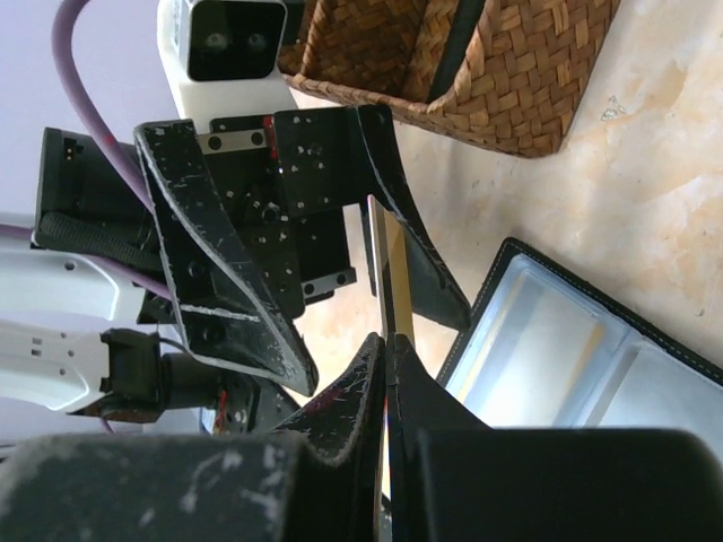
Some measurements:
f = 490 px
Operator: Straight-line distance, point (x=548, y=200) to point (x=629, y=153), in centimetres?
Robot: About 4.6 centimetres, straight-line.
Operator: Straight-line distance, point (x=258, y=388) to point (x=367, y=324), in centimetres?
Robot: About 19.2 centimetres, straight-line.
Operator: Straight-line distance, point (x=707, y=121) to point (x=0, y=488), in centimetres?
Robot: About 23.9 centimetres, straight-line.
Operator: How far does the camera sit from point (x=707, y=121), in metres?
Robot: 0.188 metres from the camera.
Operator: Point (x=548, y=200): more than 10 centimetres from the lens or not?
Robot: yep
